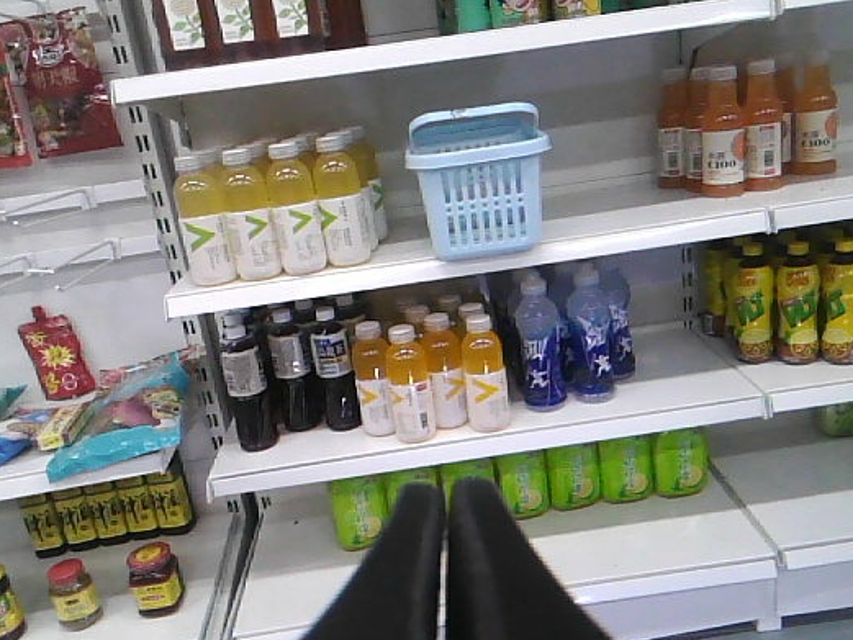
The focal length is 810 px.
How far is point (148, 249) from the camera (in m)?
1.454
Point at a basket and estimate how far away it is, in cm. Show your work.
Position in the image: (472, 156)
Opposite edges: (421, 189), (539, 174)
Size in the image = √((539 - 421)² + (189 - 174)²) = 119 px
True size ≈ 16.3 cm
Distance = focal length · true size / size in the image = 810 · 16.3 / 119 = 110.9 cm
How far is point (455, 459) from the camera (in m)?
1.277
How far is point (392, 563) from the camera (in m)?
0.092
